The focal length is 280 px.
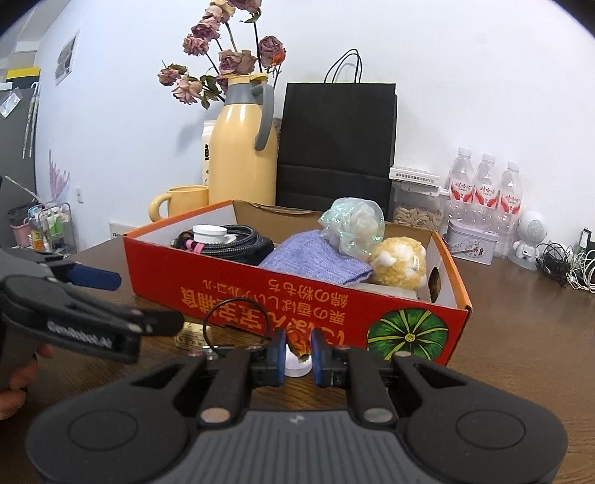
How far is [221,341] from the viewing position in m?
0.23

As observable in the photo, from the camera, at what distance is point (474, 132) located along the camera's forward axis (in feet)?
1.61

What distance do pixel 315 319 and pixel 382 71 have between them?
633mm

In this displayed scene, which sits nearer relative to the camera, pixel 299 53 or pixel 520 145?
pixel 520 145

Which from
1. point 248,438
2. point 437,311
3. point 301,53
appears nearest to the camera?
point 248,438

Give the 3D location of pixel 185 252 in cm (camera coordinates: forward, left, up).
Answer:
(22.2, 9.6, 1.4)

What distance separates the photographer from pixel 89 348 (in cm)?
10.2

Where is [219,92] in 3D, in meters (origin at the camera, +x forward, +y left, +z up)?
(0.594, 0.204, 0.459)

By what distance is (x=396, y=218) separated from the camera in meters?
0.53

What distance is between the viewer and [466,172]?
515 mm

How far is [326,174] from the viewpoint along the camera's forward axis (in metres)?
0.56

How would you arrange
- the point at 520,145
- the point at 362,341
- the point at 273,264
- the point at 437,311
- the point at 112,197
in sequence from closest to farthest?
the point at 437,311 → the point at 362,341 → the point at 273,264 → the point at 520,145 → the point at 112,197

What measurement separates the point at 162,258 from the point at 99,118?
133.1cm

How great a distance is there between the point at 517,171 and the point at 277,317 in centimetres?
62.3

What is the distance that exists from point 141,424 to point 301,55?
798 mm

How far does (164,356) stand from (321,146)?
51.0 cm

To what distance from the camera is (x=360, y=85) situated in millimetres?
468

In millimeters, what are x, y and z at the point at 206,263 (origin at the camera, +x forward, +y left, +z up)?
(217, 74, 4)

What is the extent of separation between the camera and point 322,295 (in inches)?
7.56

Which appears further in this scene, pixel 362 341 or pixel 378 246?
pixel 378 246

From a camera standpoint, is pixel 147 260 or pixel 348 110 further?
pixel 348 110

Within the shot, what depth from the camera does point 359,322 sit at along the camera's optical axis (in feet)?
0.62

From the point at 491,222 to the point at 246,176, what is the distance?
53.1 centimetres
